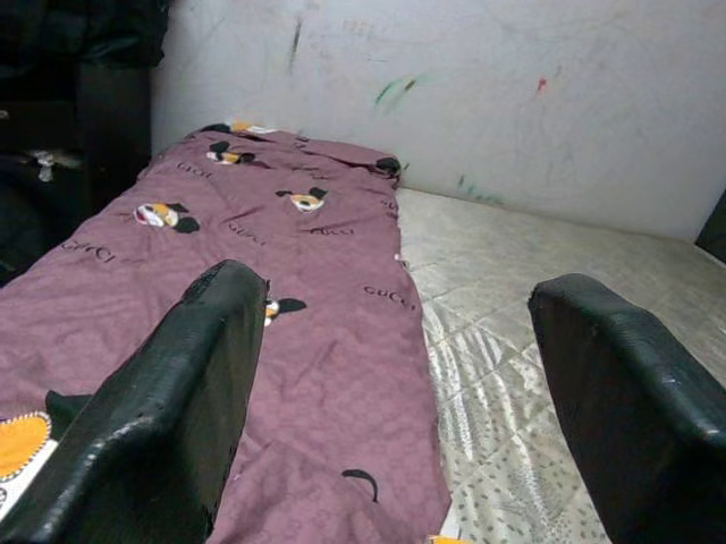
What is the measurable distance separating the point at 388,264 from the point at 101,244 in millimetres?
515

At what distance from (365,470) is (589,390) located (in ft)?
1.522

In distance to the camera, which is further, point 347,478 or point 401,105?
point 401,105

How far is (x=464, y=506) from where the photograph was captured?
51.5 cm

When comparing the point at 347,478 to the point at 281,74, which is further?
the point at 281,74

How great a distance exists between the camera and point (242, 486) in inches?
15.23

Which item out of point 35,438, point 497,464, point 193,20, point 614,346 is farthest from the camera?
point 193,20

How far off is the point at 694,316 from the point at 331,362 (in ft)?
3.071

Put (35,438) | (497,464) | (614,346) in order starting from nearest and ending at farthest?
(614,346), (35,438), (497,464)

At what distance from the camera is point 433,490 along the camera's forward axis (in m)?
0.493

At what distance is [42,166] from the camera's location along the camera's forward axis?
42.61 inches

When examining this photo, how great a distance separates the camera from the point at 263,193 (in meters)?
1.107

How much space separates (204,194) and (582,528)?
2.987ft

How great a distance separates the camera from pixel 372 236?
1.022 meters

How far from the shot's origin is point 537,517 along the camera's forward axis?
520mm

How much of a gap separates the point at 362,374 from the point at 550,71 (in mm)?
1157

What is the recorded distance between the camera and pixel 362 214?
3.623 feet

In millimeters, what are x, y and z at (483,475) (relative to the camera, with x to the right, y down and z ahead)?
(143, 250, 556)

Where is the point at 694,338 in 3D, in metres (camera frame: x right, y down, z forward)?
(0.701, 0.151, 0.988)

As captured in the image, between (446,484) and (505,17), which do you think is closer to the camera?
(446,484)

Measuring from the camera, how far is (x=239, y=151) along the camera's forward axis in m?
1.269

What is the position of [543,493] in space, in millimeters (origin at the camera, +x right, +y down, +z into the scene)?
(212, 268, 550)

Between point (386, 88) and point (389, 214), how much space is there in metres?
0.449
